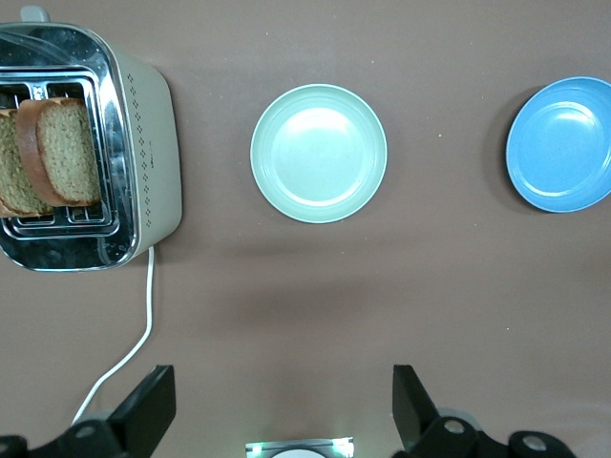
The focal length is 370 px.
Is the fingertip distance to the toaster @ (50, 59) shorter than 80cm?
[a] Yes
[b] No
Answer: a
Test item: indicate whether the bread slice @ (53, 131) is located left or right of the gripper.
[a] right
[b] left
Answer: b
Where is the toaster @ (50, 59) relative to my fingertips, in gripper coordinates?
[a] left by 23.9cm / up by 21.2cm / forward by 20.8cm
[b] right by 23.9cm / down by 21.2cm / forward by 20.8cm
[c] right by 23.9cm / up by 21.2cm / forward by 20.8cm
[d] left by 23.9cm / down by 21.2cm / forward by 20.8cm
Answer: a
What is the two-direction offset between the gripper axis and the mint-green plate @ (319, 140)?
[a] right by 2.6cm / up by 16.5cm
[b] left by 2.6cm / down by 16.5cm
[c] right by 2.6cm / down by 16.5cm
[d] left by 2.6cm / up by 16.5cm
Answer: a
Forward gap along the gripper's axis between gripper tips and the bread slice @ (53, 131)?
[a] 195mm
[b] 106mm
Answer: a
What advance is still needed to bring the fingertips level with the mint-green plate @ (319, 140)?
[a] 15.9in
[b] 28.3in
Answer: a
